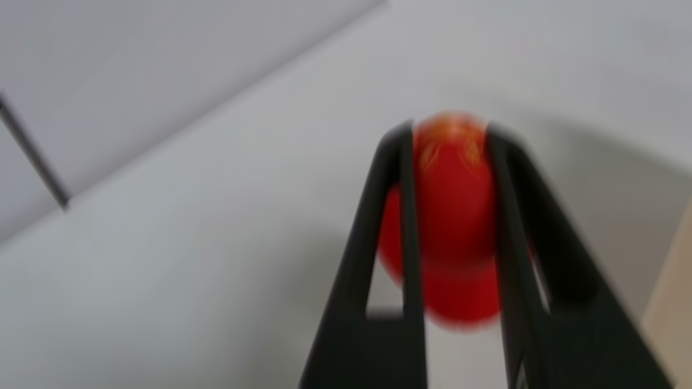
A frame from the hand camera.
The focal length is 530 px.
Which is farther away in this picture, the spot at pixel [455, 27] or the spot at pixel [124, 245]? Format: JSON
{"estimate": "spot at pixel [455, 27]"}
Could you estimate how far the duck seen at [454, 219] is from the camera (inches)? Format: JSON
{"estimate_in": 4.5}
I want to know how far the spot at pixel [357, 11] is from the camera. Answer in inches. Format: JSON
{"estimate_in": 15.2}
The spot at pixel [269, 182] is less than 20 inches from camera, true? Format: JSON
{"estimate": true}
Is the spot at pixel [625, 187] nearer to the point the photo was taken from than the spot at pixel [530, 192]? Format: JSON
{"estimate": false}
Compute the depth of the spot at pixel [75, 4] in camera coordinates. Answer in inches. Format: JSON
{"estimate_in": 9.6}
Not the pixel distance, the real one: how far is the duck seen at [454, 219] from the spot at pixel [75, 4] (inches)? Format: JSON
{"estimate_in": 8.4}
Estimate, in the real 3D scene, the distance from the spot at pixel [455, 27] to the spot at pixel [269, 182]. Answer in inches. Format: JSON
{"estimate_in": 7.4}
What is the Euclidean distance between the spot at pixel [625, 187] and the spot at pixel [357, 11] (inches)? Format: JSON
{"estimate_in": 9.4}
